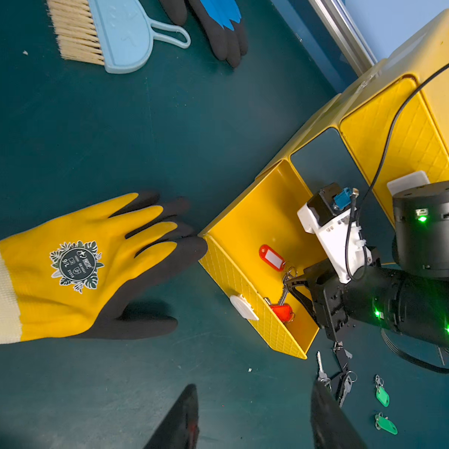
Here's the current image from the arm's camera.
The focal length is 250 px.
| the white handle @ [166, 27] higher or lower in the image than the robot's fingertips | Higher. |
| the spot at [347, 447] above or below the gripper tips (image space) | Below. |
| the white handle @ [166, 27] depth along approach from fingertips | 33.5 centimetres. |
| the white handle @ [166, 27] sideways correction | Left: 11.2 centimetres. |
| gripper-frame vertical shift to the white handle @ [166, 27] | Up: 16.9 centimetres. |
